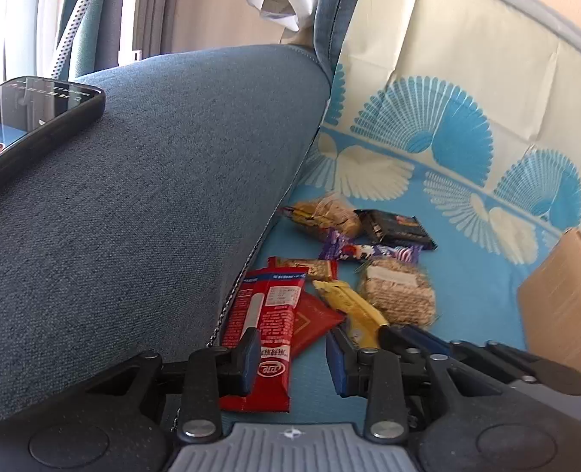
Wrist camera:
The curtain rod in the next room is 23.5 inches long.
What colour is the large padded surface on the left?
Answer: Dark grey.
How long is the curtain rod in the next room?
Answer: The curtain rod in the next room is 23.5 inches long.
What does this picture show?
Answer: A black gripper is reaching towards a group of small wrapped snacks on a blue patterned cloth, next to a large dark grey padded surface.
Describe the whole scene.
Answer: Several small snack packets in red, yellow, purple, black and clear wrappers lie together on a blue cloth with pale fan-shaped patterns. A large dark grey fabric surface fills the left side, with part of a dark, glossy device resting on it. Black gripper parts show along the bottom, and a brown cardboard-like object is at the right edge.
the depth at the blue patterned cloth at 476,281?
Answer: Approximately 0.367 m.
Compute the norm of the vector from the blue patterned cloth at 476,281 to the spot at pixel 502,83.
Answer: Approximately 0.384 m.
